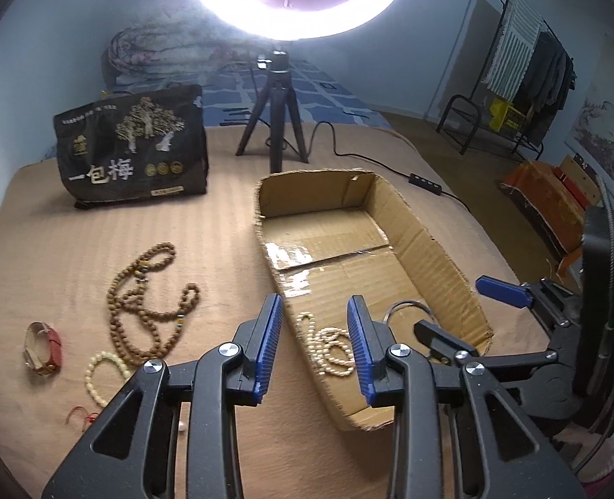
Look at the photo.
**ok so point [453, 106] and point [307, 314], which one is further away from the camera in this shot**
point [453, 106]

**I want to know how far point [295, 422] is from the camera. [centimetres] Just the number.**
18.1

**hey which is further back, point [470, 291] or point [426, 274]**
point [426, 274]

